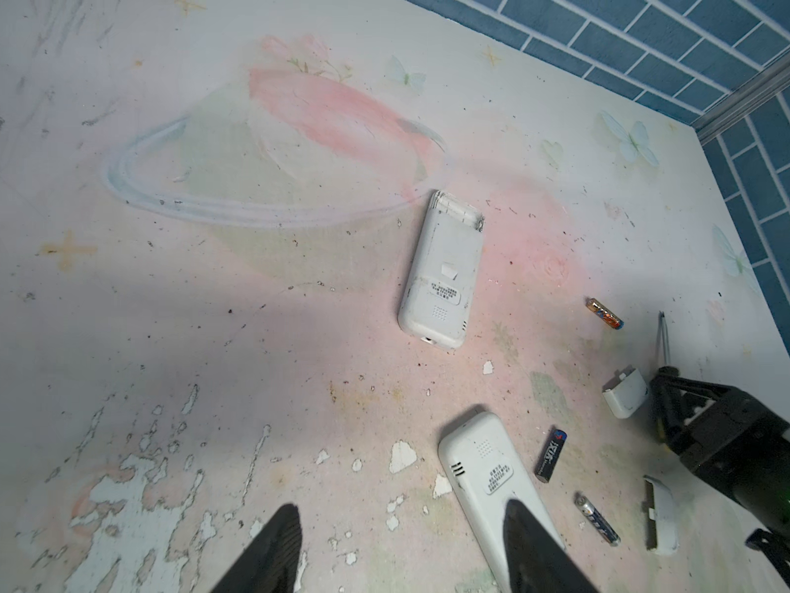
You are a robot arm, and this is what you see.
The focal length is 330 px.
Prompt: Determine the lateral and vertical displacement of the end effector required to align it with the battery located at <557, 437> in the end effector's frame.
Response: 13.5 centimetres to the right, then 11.4 centimetres down

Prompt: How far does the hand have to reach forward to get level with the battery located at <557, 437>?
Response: 14.4 centimetres

